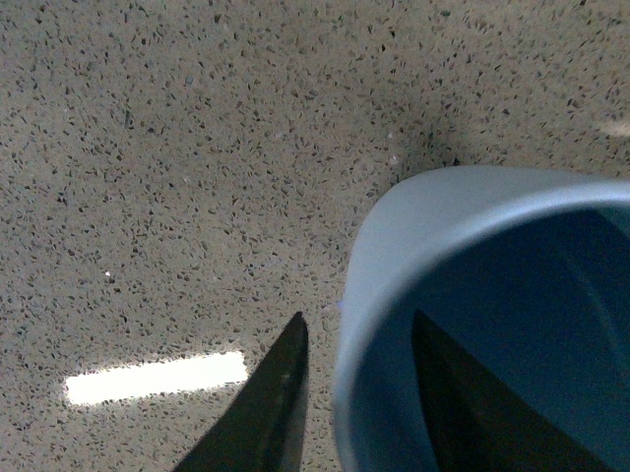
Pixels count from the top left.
Where along the depth axis is the surface at x=559, y=156, counting from the camera? Answer: 15.4 centimeters
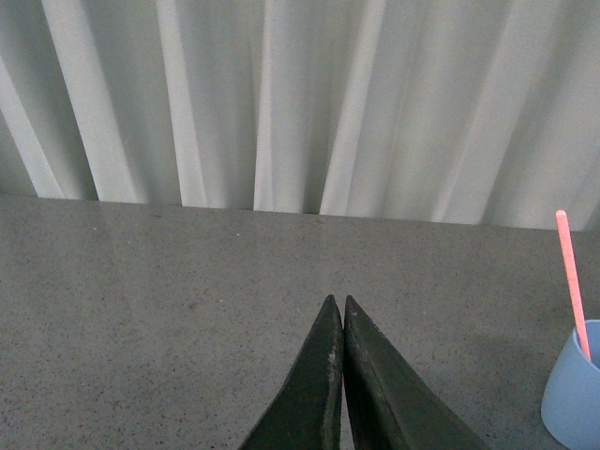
Where along the depth axis is the surface at x=508, y=81, counting from the camera? Answer: 53.3 centimeters
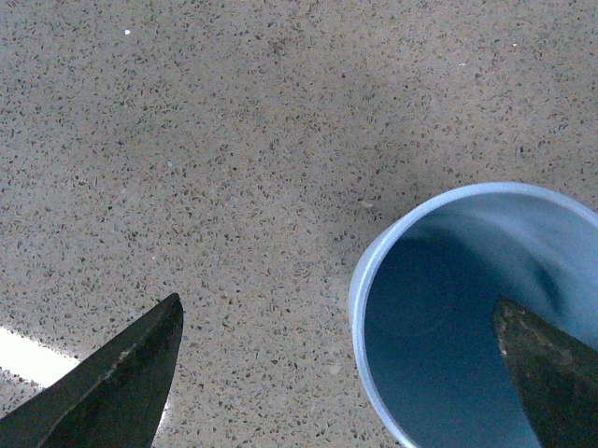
Where along the depth axis is the surface at x=132, y=348, counting from the camera? Answer: 7.5 centimeters
